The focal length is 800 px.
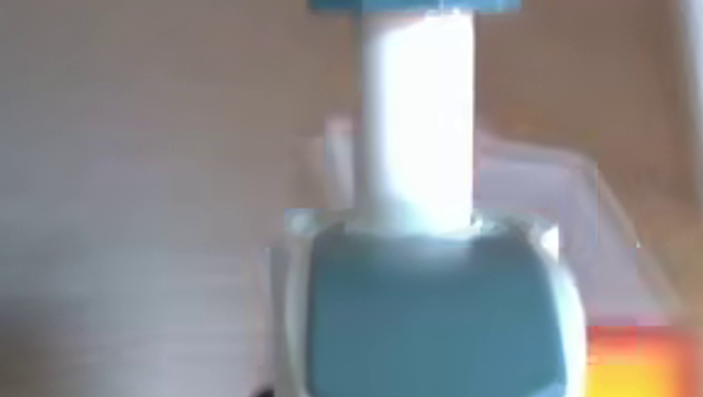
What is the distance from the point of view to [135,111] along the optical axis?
0.282 m

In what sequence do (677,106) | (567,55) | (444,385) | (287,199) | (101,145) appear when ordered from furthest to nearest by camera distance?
1. (677,106)
2. (567,55)
3. (287,199)
4. (101,145)
5. (444,385)

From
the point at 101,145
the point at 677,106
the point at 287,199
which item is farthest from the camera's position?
the point at 677,106

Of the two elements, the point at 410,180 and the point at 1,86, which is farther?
the point at 1,86

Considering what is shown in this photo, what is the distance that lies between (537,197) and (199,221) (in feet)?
0.508

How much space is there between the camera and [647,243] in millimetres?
383

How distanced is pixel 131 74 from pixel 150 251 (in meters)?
0.063

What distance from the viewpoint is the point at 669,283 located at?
0.384 meters

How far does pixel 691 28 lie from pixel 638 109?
66 mm

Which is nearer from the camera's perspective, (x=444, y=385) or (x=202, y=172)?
(x=444, y=385)

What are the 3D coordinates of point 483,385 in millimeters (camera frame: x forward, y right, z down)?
(67, 11, 15)

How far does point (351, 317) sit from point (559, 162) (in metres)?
0.313

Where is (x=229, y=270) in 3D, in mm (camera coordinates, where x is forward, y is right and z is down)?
(286, -43, 25)

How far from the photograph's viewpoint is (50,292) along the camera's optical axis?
259 millimetres

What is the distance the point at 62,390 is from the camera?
25.5cm

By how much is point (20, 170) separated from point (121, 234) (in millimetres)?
38

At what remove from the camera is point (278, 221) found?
29.9 centimetres

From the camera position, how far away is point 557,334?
0.232 ft

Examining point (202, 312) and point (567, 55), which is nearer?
point (202, 312)

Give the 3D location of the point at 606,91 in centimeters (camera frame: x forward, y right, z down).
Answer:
(39.1, 12.8, -5.4)

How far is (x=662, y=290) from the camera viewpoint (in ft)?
1.249

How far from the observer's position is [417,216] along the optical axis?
78 millimetres
